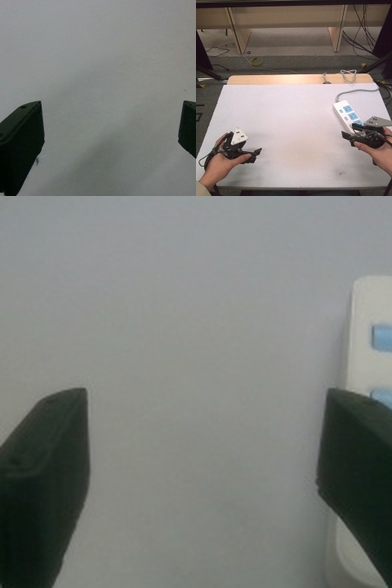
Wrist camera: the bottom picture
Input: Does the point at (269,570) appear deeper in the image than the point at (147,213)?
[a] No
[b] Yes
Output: a
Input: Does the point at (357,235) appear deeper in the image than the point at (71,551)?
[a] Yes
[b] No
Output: a
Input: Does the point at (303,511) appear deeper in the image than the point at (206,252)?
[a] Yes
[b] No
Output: b
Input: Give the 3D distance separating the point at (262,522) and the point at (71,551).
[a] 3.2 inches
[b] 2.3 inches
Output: a
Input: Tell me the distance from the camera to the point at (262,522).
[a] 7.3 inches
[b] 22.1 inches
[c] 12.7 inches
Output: a
